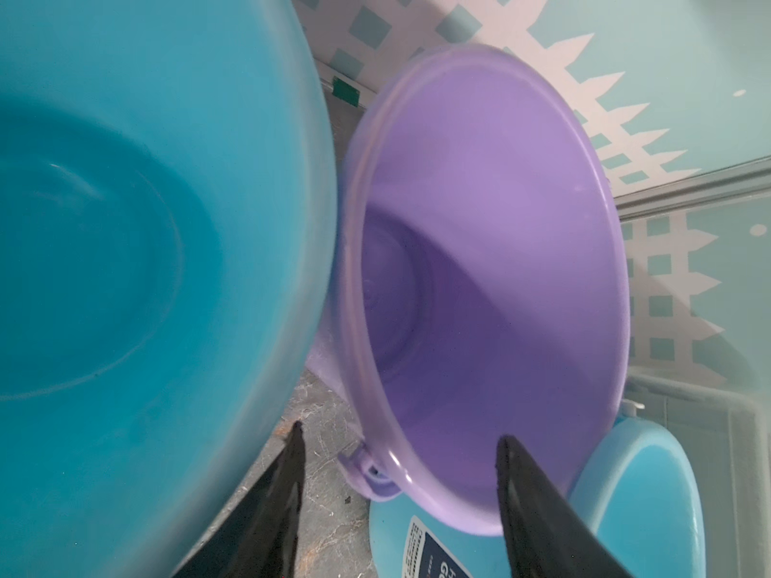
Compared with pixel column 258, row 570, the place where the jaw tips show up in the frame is higher.
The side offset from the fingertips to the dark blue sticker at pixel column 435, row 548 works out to 2 cm to the right.
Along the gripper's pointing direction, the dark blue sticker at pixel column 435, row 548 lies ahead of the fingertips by 4 cm.
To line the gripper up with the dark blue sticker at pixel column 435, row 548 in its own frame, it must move 13 cm down.
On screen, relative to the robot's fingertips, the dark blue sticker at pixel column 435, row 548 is lower.
